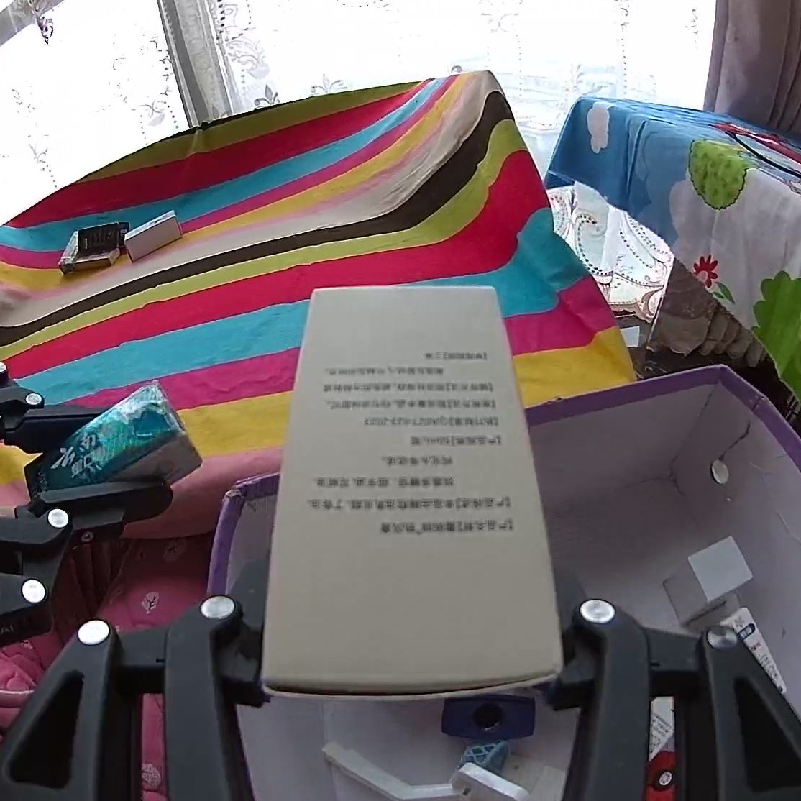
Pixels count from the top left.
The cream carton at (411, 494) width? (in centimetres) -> 5.3 centimetres or so.
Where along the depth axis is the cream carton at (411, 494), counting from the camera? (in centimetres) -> That's 8.5 centimetres.
